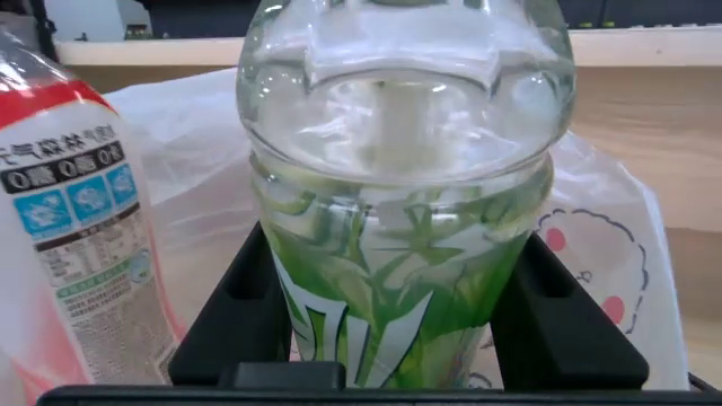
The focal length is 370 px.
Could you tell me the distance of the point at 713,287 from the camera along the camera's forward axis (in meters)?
0.282

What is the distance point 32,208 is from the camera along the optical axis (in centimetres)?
10.7

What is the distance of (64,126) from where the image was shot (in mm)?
111

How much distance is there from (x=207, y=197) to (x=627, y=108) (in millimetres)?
358

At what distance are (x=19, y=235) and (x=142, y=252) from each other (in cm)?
4.0

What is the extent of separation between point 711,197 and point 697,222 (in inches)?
1.04

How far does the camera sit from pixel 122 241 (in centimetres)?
13.2

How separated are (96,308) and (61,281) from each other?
1.7 centimetres

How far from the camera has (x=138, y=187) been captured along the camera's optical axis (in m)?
0.138

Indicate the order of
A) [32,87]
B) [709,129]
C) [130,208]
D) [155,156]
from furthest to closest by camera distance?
1. [709,129]
2. [155,156]
3. [130,208]
4. [32,87]

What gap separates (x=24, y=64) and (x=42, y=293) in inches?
2.79

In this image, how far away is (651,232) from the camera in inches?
5.18

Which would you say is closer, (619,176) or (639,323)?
(639,323)

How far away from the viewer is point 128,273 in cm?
13.6

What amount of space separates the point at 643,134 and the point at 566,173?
0.240 m

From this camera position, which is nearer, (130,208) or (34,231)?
(34,231)

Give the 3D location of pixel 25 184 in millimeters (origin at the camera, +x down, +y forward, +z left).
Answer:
(-5, 105, 94)

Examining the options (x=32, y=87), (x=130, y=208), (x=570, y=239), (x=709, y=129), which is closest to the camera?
(x=32, y=87)

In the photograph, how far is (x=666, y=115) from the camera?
0.318m

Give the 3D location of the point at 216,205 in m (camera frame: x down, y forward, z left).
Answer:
(0.002, 0.262, 0.100)

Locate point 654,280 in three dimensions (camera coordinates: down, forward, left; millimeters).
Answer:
(26, 124, -100)

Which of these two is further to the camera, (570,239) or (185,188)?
(185,188)

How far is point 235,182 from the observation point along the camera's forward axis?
249 mm
